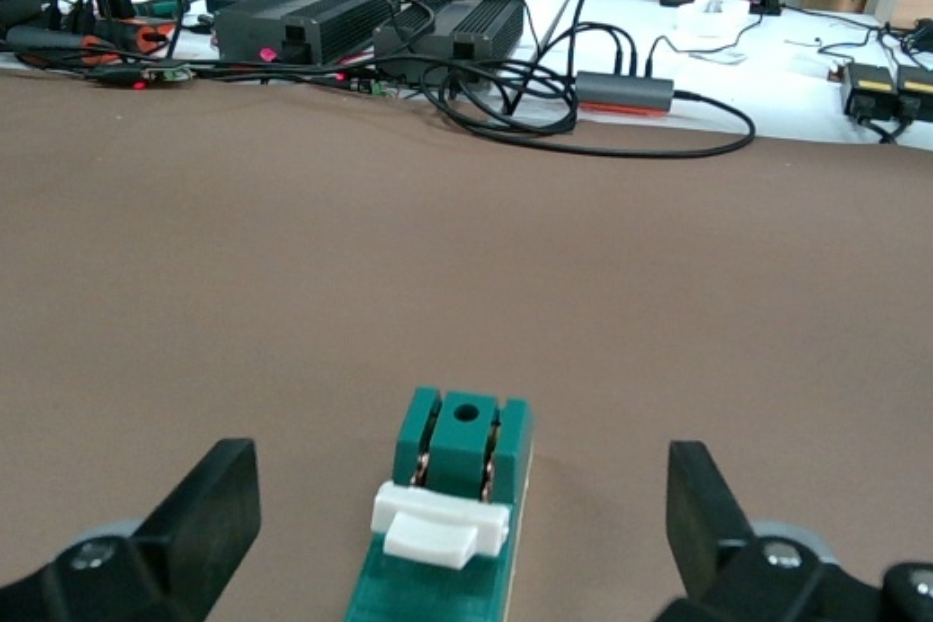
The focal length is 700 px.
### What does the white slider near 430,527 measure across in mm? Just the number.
18

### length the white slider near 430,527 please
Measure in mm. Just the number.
38

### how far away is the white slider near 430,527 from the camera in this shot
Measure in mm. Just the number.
194

